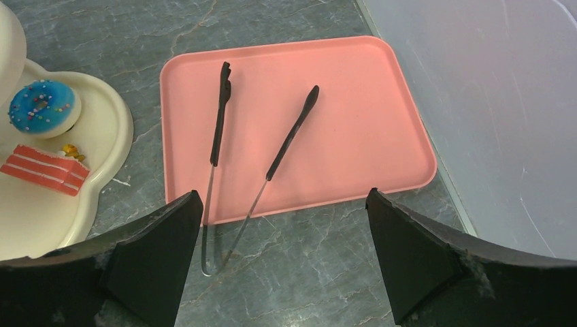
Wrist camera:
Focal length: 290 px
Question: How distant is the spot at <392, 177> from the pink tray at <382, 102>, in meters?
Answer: 0.101 meters

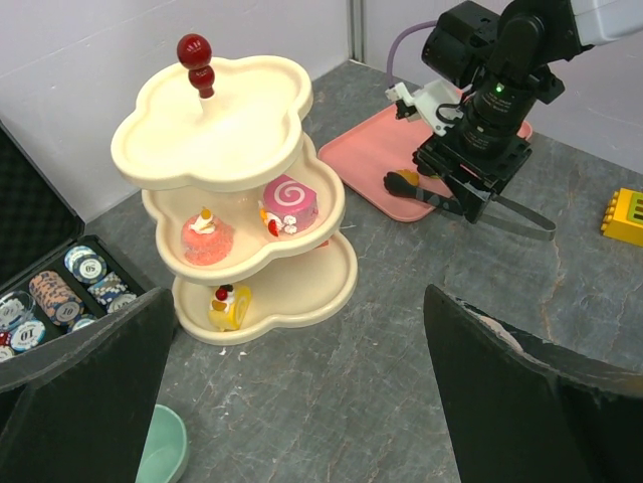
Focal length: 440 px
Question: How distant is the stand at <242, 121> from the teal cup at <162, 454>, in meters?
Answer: 0.352 meters

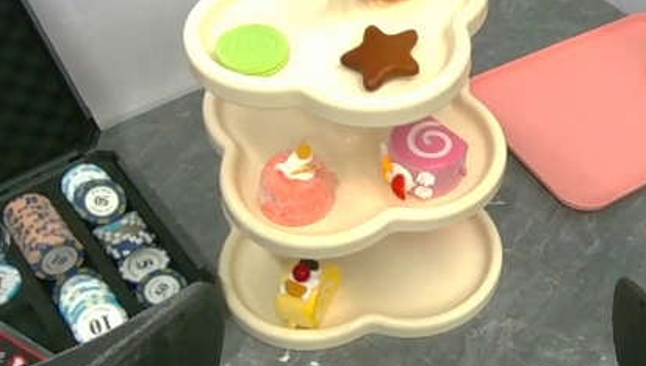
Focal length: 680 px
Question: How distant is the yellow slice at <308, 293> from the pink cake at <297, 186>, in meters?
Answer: 0.104 meters

